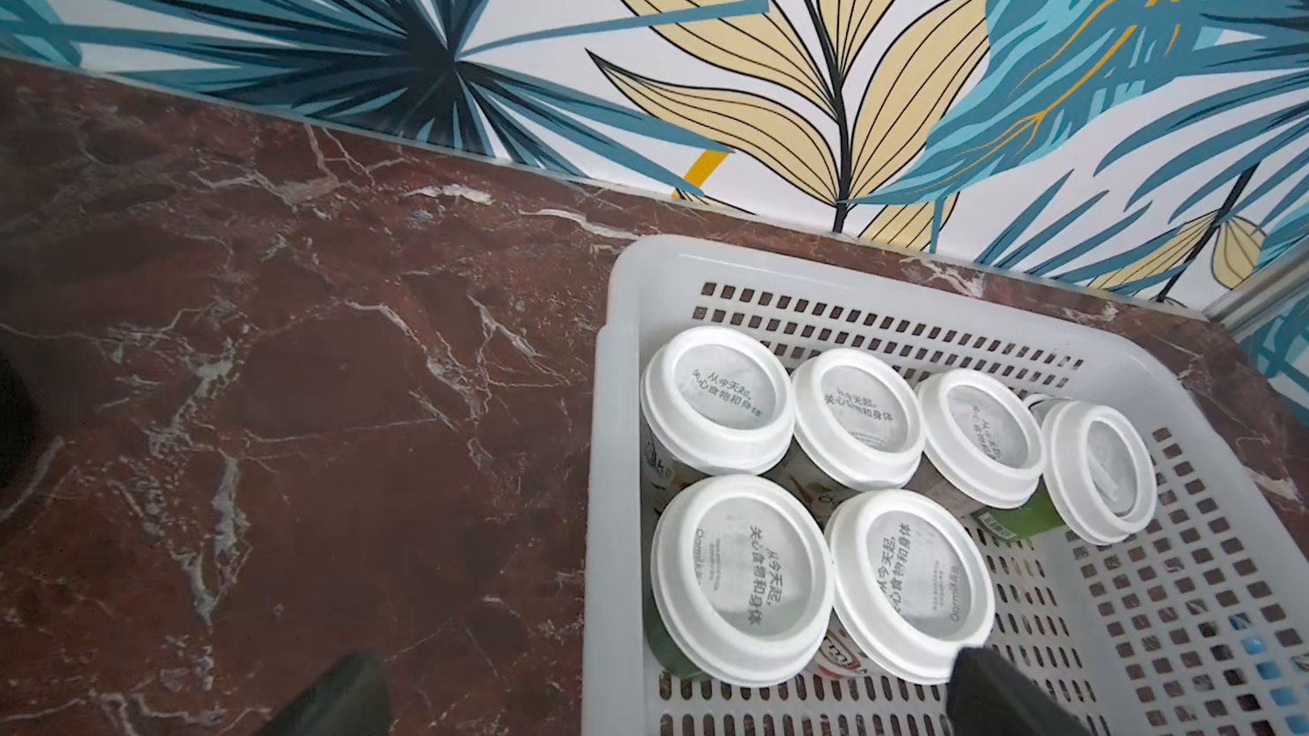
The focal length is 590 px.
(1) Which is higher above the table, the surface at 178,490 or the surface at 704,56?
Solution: surface at 704,56
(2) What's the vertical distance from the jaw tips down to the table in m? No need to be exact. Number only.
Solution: 0.18
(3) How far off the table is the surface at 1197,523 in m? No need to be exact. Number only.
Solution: 0.08
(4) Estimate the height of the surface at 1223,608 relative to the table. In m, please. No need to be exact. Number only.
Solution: 0.07
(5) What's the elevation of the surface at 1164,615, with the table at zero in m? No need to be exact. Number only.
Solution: 0.04
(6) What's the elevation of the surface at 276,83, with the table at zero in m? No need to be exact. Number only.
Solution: 0.00
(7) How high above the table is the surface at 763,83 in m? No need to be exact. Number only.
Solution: 0.09
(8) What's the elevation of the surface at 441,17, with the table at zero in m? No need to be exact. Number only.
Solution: 0.08
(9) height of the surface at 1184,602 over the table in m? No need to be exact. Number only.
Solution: 0.06
